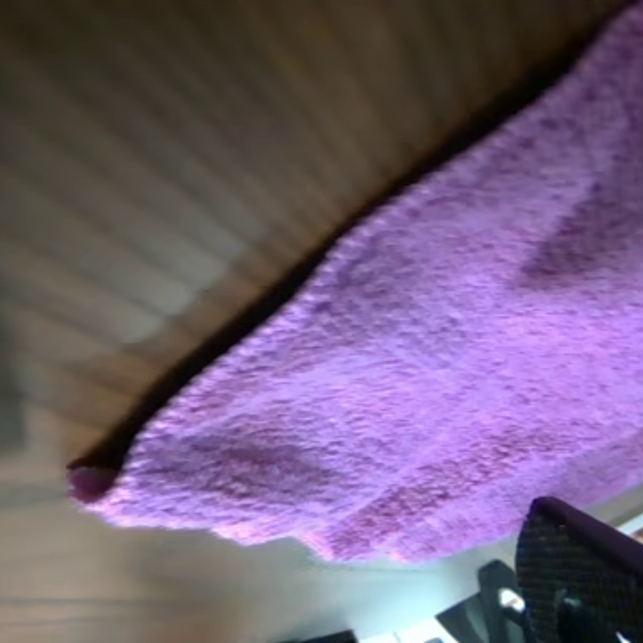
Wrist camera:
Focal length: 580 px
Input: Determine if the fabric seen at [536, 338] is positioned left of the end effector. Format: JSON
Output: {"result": false}
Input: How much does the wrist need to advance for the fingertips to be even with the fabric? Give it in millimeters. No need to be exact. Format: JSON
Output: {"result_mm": 53}
